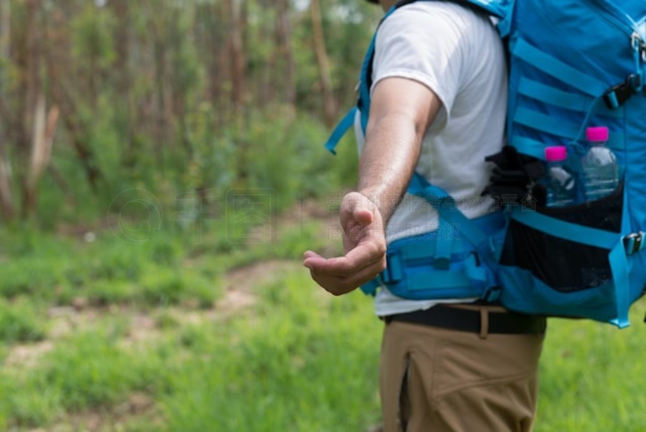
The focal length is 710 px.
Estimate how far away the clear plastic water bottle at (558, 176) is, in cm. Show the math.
Endpoints: (559, 145), (561, 206)
Physical size ≈ 13.0 cm
Size in the image = √((561 - 559)² + (206 - 145)²) = 61 px
Distance = focal length · physical size / size in the image = 710 · 13.0 / 61 = 151.3 cm
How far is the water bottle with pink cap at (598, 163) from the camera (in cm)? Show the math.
Endpoints: (595, 126), (603, 197)
Physical size ≈ 14.9 cm
Size in the image = √((603 - 595)² + (197 - 126)²) = 71 px
Distance = focal length · physical size / size in the image = 710 · 14.9 / 71 = 149.0 cm
